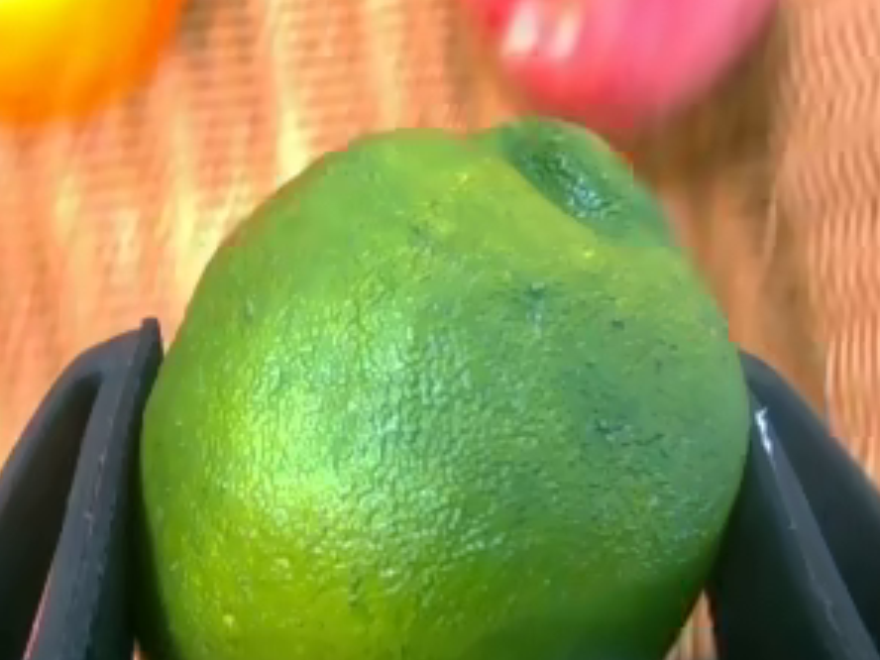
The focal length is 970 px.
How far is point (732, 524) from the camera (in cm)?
10.6
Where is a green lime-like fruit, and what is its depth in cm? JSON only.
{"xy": [450, 411], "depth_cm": 8.5}
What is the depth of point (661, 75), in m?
0.213
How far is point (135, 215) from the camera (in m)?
0.239
